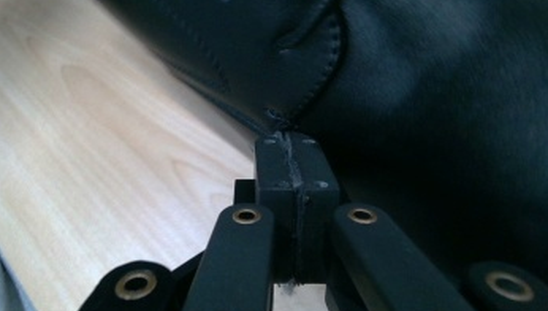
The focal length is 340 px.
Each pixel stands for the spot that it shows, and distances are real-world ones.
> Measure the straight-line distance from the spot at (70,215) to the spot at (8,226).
approx 2.5 inches
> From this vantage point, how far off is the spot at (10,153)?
It's 9.6 inches away.
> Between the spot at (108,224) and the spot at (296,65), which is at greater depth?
Looks like the spot at (108,224).
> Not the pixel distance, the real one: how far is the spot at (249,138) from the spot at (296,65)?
Roughly 2.7 inches in a straight line.
